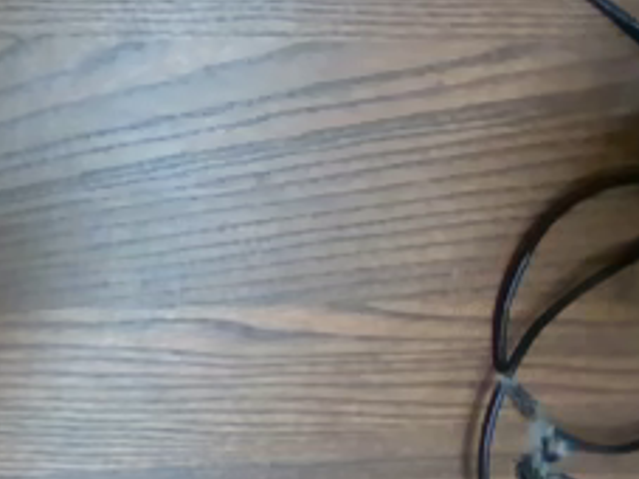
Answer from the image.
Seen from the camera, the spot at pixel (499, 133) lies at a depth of 46 cm.
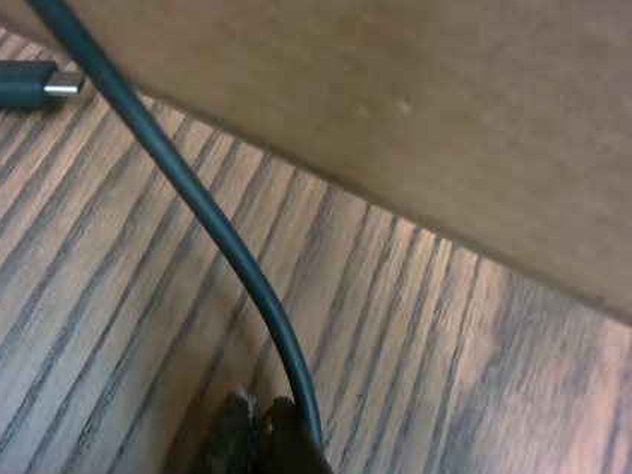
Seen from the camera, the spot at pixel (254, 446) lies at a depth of 8 cm.
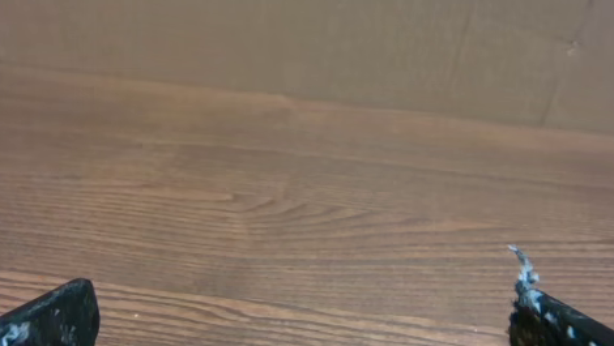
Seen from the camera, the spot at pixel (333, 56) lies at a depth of 59 cm.
